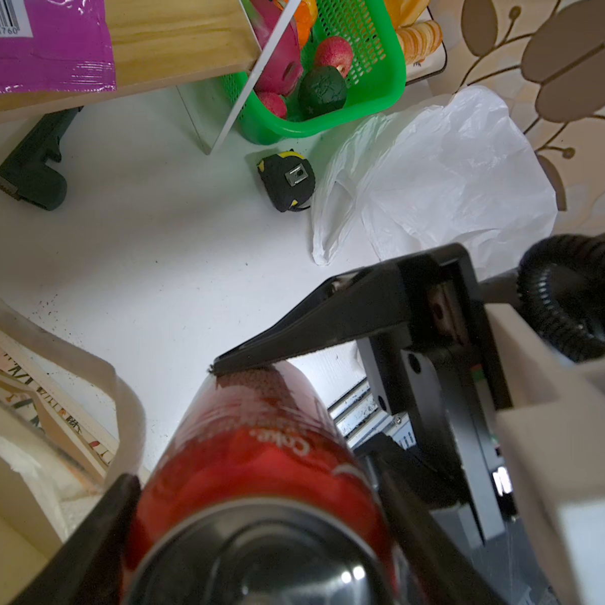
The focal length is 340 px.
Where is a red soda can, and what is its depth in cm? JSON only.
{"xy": [259, 522], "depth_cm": 6.3}
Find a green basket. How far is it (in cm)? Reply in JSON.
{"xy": [357, 19], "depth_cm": 48.6}
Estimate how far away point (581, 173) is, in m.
0.567
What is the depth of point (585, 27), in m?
0.496
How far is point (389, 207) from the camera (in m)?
0.564
